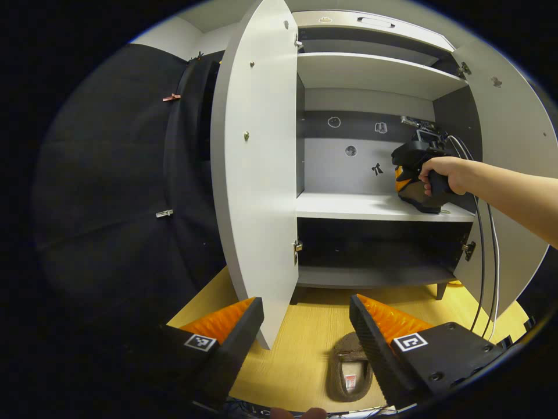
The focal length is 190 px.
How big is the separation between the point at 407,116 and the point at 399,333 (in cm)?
73.1

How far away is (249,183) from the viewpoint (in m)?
0.181

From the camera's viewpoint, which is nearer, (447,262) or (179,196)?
(447,262)

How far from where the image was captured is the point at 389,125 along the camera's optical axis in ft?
1.655

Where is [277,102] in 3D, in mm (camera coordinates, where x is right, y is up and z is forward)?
(-9, 177, 231)

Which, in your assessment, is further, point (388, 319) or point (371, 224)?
point (371, 224)

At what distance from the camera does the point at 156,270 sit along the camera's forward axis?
2.515 ft

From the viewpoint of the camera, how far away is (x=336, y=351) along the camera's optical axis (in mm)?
272

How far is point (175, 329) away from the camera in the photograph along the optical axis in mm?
73

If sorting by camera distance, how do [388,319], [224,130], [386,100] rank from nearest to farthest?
1. [388,319]
2. [224,130]
3. [386,100]

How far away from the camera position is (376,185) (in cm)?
58.5

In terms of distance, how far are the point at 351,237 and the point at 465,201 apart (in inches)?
16.69

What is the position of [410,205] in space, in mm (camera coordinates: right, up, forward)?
(338, 13, 393)

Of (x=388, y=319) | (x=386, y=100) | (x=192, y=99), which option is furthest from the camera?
(x=192, y=99)

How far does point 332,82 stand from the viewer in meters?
0.476

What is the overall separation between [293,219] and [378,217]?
0.594ft

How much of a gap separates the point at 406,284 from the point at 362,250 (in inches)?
8.17

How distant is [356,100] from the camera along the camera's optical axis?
0.510 metres

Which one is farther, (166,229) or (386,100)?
(166,229)

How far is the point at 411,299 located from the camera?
1.297ft

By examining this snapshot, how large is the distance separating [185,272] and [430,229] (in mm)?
1213

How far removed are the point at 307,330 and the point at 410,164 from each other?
0.522 m

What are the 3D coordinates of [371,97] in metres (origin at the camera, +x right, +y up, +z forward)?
(0.309, 0.464, 0.490)
